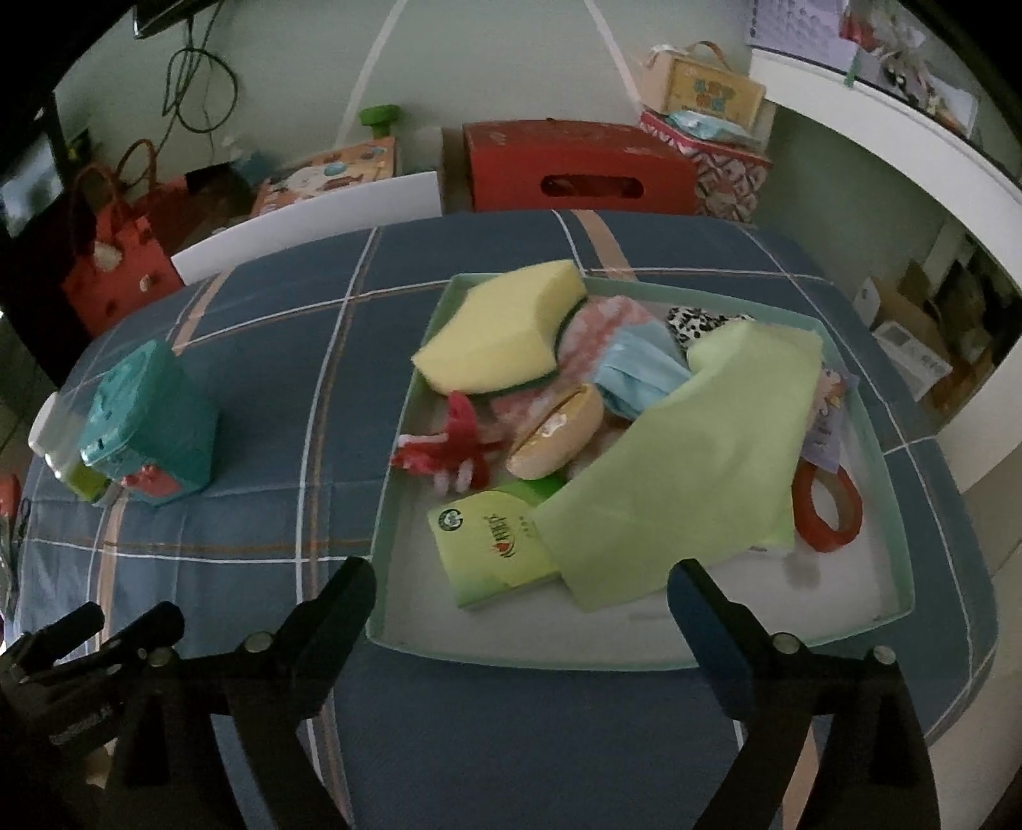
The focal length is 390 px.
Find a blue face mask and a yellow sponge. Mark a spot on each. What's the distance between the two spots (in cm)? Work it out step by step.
Blue face mask: pixel (640, 367), depth ≈ 17.9 cm
Yellow sponge: pixel (498, 344), depth ≈ 17.8 cm
Offset across the image ≈ 6.8 cm
Depth offset = 17.9 - 17.8 = 0.1 cm
Distance = √(offset across the image² + depth offset²) = √(6.8² + 0.1²) = 6.8 cm
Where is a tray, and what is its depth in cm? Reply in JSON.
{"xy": [817, 597], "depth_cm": 16.5}
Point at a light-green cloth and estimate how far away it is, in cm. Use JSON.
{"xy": [697, 479], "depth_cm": 16.4}
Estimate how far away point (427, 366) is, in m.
0.20
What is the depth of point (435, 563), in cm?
18.3
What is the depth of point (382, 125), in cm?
48.1
